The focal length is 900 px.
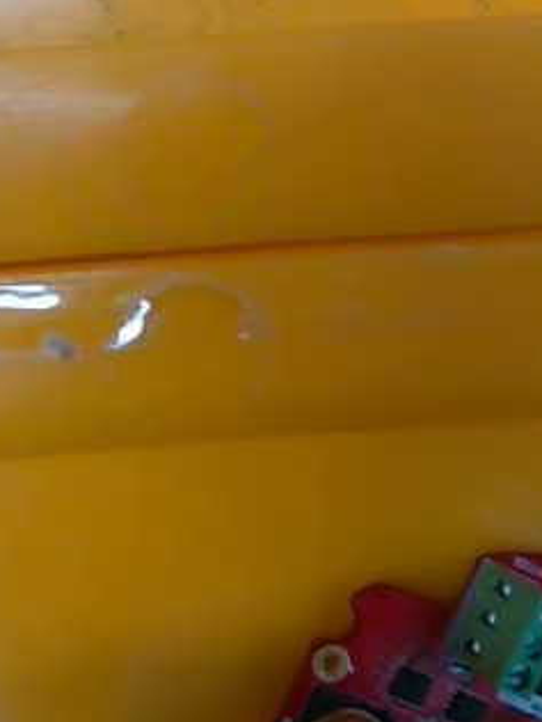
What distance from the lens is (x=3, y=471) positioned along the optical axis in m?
0.135

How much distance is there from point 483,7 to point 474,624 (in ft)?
0.302

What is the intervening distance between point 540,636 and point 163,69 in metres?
0.116

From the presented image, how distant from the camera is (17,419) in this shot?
68mm

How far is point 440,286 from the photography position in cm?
7.0

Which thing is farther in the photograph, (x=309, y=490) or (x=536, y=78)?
(x=309, y=490)

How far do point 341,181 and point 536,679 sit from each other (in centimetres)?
10.9

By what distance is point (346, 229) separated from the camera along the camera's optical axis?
0.224ft

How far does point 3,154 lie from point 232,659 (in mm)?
106

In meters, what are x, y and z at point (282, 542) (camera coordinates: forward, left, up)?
(0.144, -0.002, -0.029)

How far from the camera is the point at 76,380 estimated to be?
0.068 m

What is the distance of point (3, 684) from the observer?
0.143m

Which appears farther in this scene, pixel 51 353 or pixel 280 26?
pixel 280 26

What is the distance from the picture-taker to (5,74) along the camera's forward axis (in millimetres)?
63

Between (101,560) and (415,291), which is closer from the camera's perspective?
(415,291)

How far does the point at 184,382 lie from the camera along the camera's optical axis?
70 millimetres

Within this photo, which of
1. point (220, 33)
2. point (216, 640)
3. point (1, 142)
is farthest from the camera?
point (216, 640)

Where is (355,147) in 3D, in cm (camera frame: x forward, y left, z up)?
(6.7, -0.6, 1.6)

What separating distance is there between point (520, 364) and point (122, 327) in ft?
0.103

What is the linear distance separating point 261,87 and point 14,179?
19 mm

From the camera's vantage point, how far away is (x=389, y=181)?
0.223 ft

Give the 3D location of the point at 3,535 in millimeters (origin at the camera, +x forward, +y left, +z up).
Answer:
(137, 42, -28)

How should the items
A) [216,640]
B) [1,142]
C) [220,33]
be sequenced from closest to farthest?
[1,142], [220,33], [216,640]
